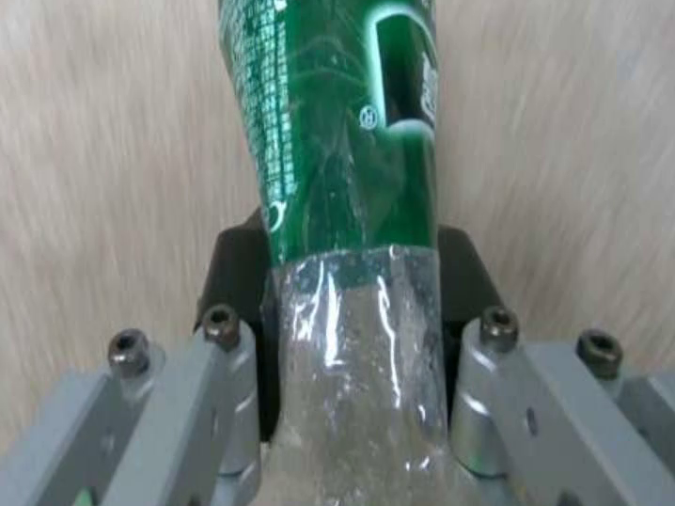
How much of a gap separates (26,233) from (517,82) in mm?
185

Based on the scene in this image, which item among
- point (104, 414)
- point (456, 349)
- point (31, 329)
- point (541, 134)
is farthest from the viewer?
point (541, 134)

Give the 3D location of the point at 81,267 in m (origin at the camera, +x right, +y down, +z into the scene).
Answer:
(-0.089, 0.004, 0.153)

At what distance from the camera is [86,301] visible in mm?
149

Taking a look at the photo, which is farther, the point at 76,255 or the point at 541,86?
the point at 541,86

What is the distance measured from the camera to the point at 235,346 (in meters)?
0.090

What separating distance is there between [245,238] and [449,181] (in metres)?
0.082

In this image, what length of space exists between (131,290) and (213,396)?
0.087m

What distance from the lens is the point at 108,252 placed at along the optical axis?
154 millimetres

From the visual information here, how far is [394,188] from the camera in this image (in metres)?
0.098

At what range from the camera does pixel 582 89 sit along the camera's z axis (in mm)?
176

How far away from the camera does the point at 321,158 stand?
97 millimetres

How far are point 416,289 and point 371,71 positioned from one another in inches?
1.42

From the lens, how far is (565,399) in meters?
0.074

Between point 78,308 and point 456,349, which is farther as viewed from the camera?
point 78,308

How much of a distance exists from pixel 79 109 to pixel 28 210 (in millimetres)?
35

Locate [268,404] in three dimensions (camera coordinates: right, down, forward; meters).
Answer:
(-0.015, 0.025, 0.099)

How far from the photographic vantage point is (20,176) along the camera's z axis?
0.531 ft

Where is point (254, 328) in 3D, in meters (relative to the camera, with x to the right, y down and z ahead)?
(-0.018, 0.012, 0.097)

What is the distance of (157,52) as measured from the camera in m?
0.179

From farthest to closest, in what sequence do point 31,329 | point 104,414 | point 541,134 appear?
point 541,134 > point 31,329 > point 104,414

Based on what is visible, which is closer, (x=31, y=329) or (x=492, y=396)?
(x=492, y=396)
